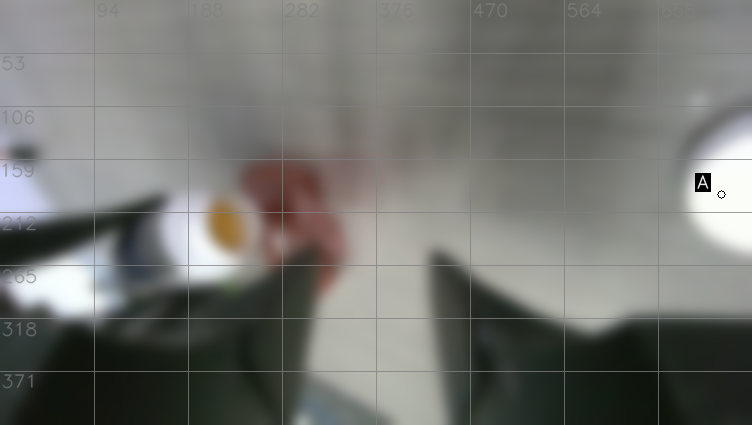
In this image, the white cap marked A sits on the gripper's right.
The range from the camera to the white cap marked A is 103 mm.
